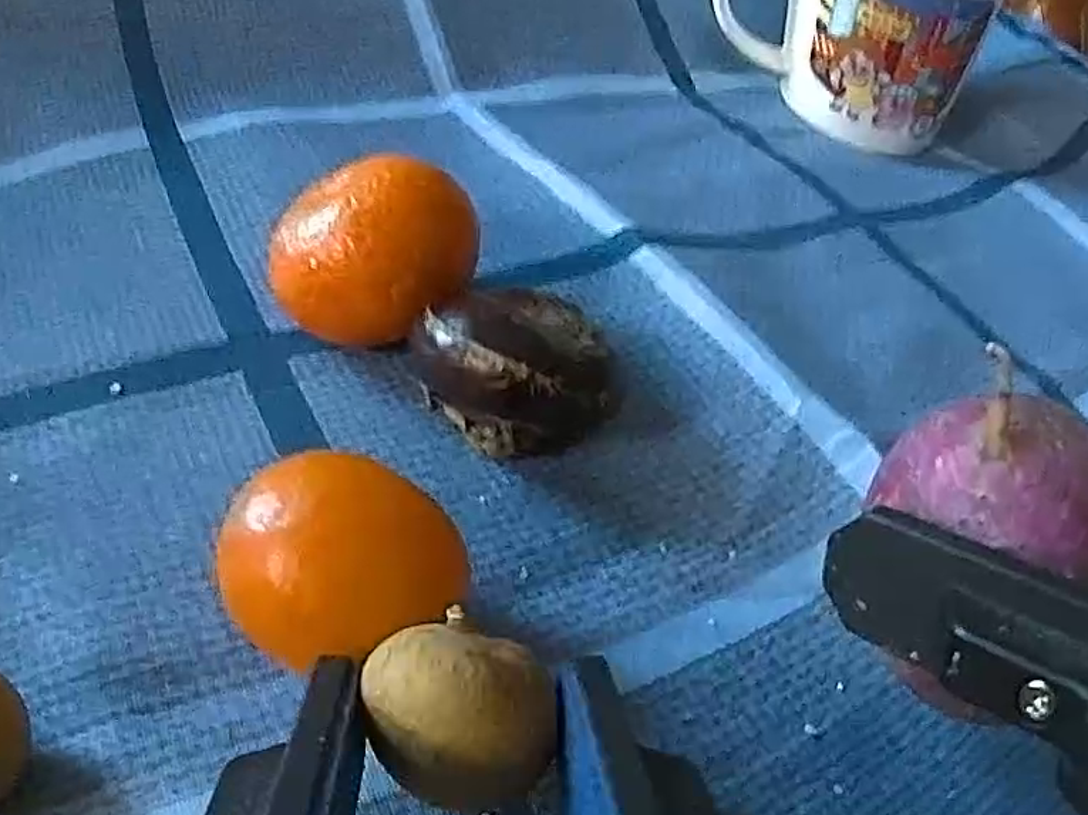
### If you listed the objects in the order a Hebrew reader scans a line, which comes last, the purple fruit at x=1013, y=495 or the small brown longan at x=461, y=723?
The small brown longan

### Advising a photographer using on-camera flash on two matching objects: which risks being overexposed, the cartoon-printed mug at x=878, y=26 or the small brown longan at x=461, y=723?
The small brown longan

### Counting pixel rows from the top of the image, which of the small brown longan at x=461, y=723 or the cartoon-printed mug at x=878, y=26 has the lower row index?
The cartoon-printed mug

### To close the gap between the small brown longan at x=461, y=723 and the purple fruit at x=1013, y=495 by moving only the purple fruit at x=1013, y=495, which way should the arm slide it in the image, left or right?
Left

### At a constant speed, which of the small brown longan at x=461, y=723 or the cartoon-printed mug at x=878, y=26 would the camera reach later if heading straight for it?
The cartoon-printed mug

